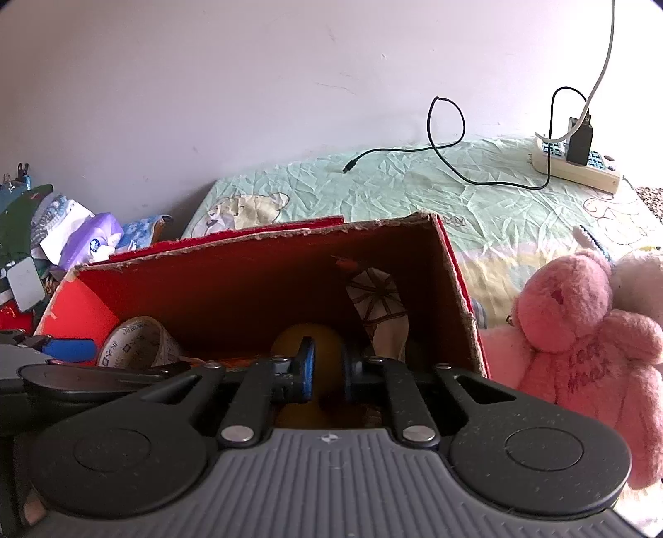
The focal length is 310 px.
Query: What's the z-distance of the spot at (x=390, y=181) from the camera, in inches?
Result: 17.6
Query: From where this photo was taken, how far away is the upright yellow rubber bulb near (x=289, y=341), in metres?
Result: 0.213
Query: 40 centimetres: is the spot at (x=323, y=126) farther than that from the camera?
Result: Yes
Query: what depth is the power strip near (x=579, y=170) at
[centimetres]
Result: 35.0
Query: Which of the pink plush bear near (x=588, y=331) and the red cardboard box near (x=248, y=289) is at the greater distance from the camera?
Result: red cardboard box
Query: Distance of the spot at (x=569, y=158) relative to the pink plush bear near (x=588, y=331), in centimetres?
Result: 38.8
